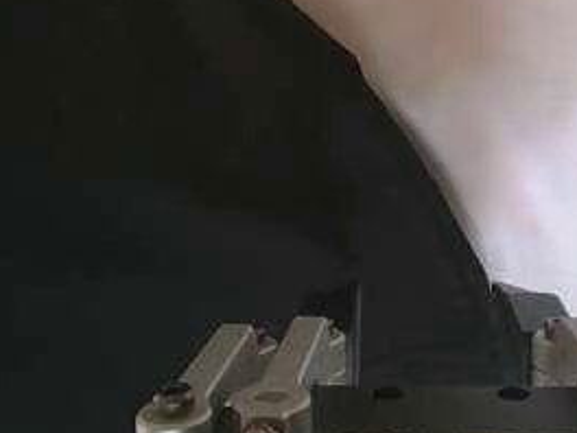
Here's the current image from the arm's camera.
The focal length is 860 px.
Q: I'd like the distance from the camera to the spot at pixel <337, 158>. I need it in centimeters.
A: Around 24.5 cm.
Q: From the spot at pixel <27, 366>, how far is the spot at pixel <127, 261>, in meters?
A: 0.045 m
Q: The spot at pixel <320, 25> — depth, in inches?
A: It's 9.7 in away.
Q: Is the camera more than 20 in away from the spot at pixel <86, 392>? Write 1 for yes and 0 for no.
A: 0
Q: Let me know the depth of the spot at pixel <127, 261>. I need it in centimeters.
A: Approximately 26.6 cm.
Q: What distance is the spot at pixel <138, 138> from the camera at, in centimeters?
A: Somewhere near 26.2 cm.
